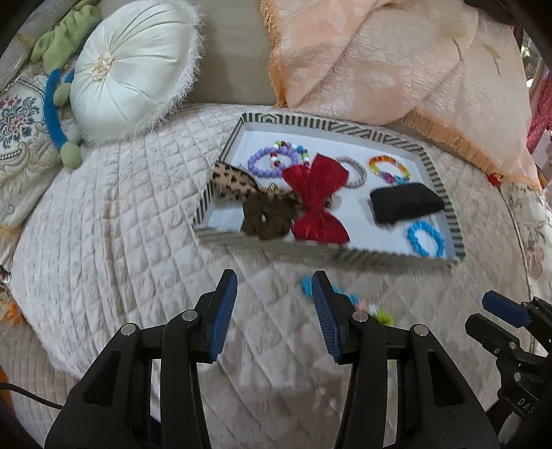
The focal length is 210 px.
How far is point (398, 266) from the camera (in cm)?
21.4
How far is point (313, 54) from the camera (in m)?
0.294
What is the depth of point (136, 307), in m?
0.181
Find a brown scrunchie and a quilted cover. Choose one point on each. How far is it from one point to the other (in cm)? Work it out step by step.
Brown scrunchie: at (280, 225), depth ≈ 18.8 cm
Quilted cover: at (108, 253), depth ≈ 21.0 cm
Gap across the image ≈ 21.9 cm
Depth gap = 21.0 − 18.8 = 2.2 cm
Straight-line distance = √(gap across the image² + depth gap²) = √(21.9² + 2.2²) = 22.0 cm
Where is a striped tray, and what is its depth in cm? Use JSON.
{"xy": [207, 232], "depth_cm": 20.7}
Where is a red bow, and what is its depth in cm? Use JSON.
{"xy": [315, 184], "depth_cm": 22.3}
